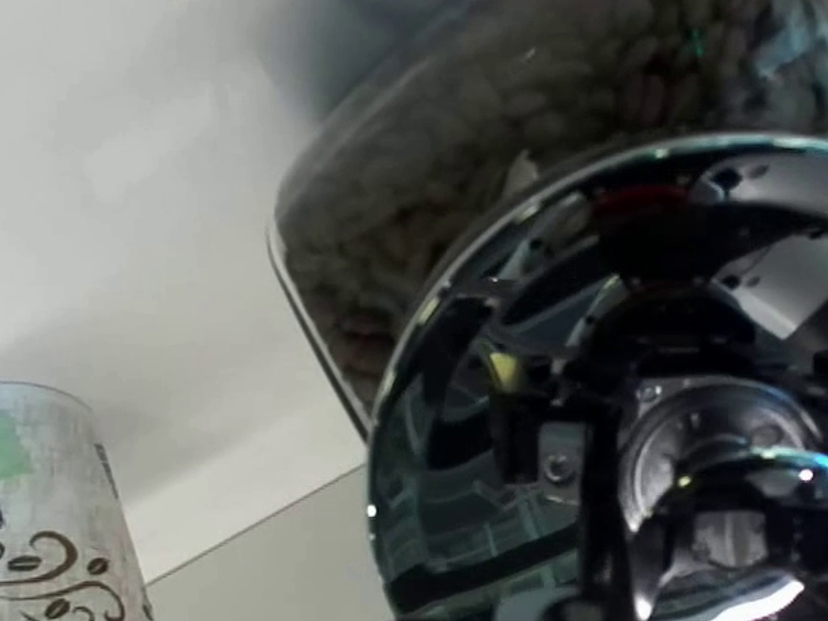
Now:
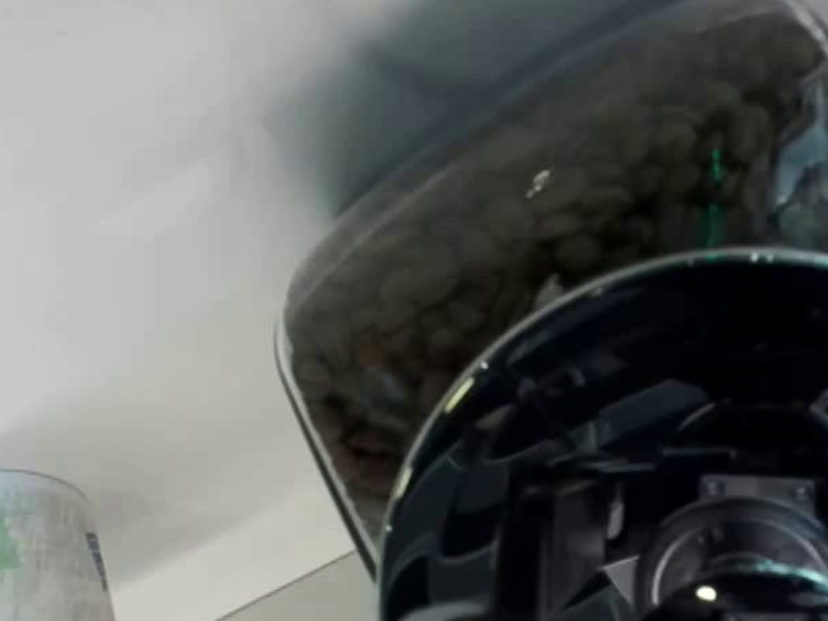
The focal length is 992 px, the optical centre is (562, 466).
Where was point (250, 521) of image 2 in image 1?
[252, 438]
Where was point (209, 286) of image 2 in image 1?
[210, 187]
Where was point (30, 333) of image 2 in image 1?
[36, 237]
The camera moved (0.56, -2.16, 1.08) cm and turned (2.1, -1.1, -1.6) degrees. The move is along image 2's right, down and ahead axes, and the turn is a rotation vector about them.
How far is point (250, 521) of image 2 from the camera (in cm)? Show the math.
Same point in image 1: (252, 438)
Lens distortion: small
With the camera's turn undone = (252, 438) rotated by (-2.1, 1.1, 1.6) degrees = (273, 466)
Shift in y = 466 - 521 = -55 px
Pixels from centre = 466 - 466 = 0 px
Depth = (focal length × move down - pixels from centre × move ahead) / shift = (992 × (-2.16) - 0 × 1.08) / (-55) = (-2142.72 - 0) / (-55) = -2142.72 / (-55) = 39.0 cm
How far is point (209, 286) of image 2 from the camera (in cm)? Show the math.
Same point in image 1: (210, 187)
Lens distortion: small
With the camera's turn undone = (210, 187) rotated by (-2.1, 1.1, 1.6) degrees = (242, 218)
Shift in y = 218 - 286 = -68 px
Pixels from centre = 218 - 466 = -248 px
Depth = (focal length × move down - pixels from centre × move ahead) / shift = (992 × (-2.16) - (-248) × 1.08) / (-68) = (-2142.72 - (-267.84)) / (-68) = -1874.88 / (-68) = 27.6 cm
